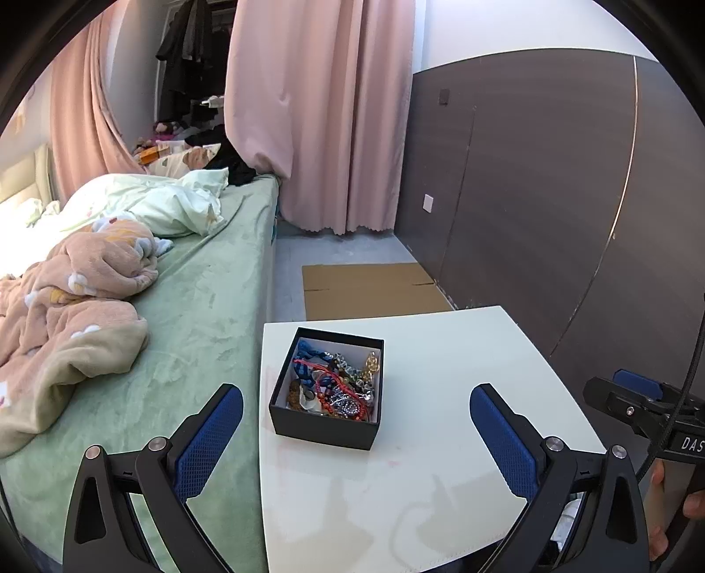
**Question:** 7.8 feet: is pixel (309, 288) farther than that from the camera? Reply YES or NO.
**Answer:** NO.

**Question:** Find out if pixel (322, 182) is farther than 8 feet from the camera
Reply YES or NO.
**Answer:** NO.

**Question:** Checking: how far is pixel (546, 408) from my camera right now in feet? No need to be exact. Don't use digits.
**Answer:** One foot.

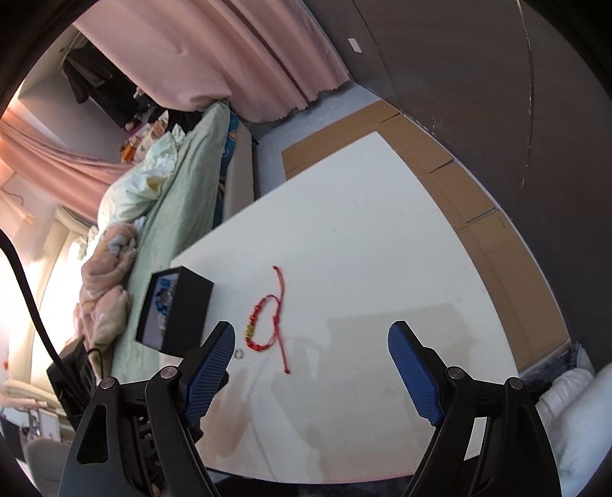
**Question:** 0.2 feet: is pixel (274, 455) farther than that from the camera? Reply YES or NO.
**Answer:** YES.

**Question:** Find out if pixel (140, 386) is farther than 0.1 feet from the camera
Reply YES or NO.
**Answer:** YES.

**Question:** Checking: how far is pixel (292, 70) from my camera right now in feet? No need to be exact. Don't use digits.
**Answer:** Four feet.

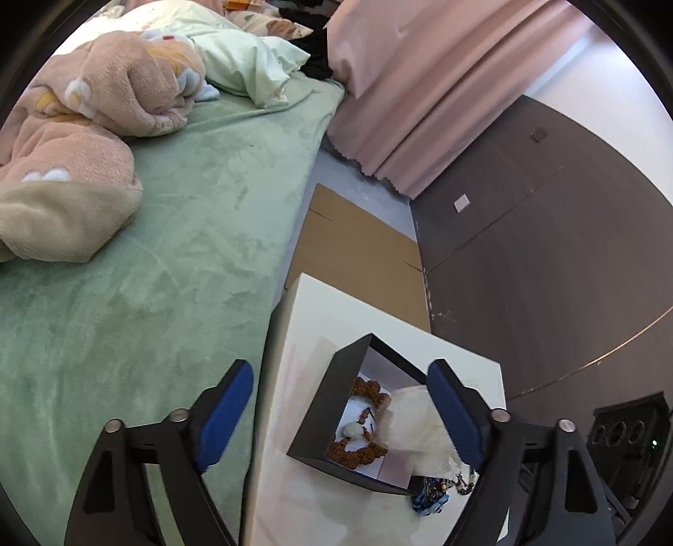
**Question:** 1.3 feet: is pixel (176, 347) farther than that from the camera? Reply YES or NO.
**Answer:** NO.

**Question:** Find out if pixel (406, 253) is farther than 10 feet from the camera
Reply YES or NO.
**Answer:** NO.

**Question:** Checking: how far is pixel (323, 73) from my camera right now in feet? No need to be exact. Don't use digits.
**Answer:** Three feet.

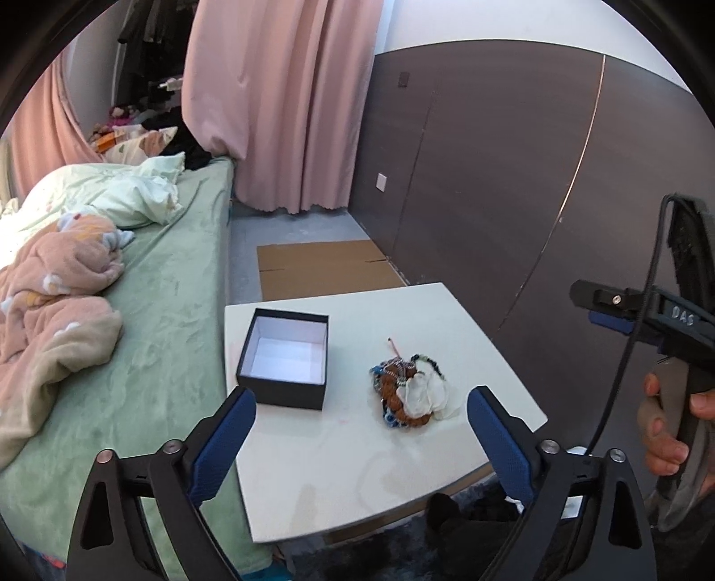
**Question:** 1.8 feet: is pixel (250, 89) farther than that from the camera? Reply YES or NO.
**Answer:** YES.

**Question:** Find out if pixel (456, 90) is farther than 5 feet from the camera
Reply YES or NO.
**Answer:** NO.

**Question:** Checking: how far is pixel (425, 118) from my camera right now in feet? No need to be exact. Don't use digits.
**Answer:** Three feet.

